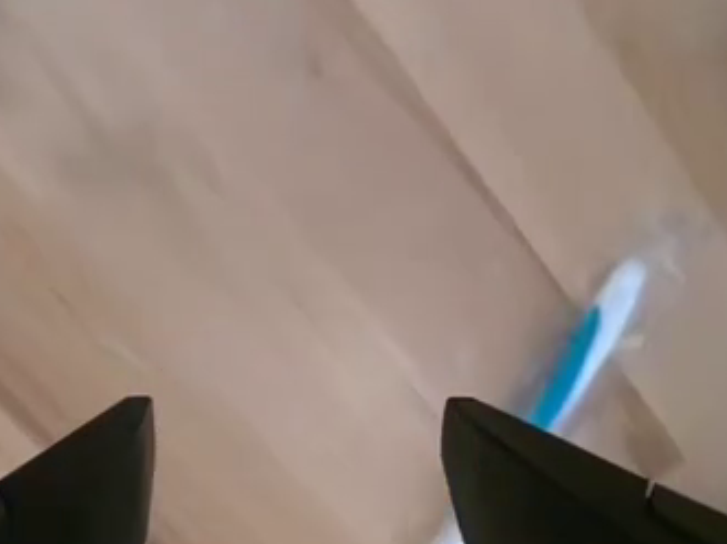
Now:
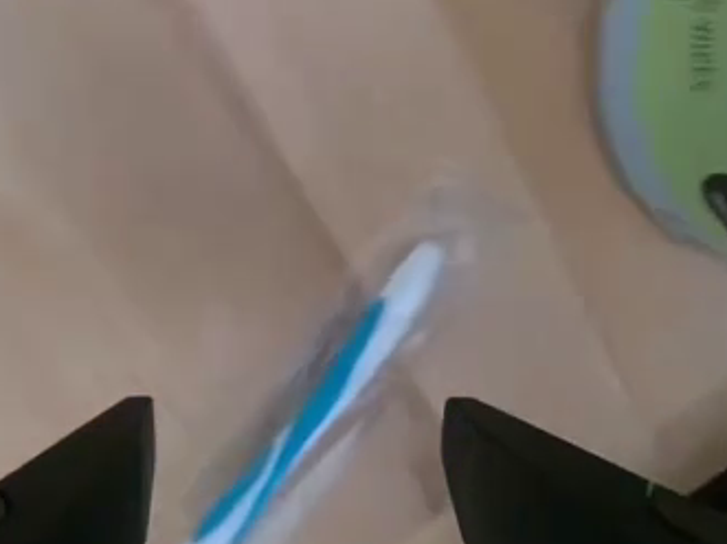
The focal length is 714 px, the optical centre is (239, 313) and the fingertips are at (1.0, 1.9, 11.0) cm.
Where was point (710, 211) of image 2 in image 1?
out of view
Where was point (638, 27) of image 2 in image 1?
out of view
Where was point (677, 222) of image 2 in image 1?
out of view
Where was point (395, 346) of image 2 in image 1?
[612, 351]
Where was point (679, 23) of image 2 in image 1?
out of view
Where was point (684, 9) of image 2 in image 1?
out of view
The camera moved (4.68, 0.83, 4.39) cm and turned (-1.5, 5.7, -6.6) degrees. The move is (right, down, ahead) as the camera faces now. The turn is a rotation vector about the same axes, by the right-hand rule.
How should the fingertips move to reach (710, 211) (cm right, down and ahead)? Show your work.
In image 1: out of view, so can't triangulate
Estimated depth ≈ 14.6 cm
Right of the camera ≈ 9.8 cm
Down from the camera ≈ -2.1 cm
Offset = (right, down, depth) - fingertips = (9.8, -2.1, 14.6) - (1.0, 1.9, 11.0) = (8.8, -4.0, 3.6) cm
Between the fingers? no
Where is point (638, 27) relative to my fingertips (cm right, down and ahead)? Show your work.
In image 1: out of view, so can't triangulate
Estimated depth ≈ 14.6 cm
Right of the camera ≈ 8.3 cm
Down from the camera ≈ -5.9 cm
Offset = (right, down, depth) - fingertips = (8.3, -5.9, 14.6) - (1.0, 1.9, 11.0) = (7.3, -7.8, 3.6) cm
Between the fingers? no
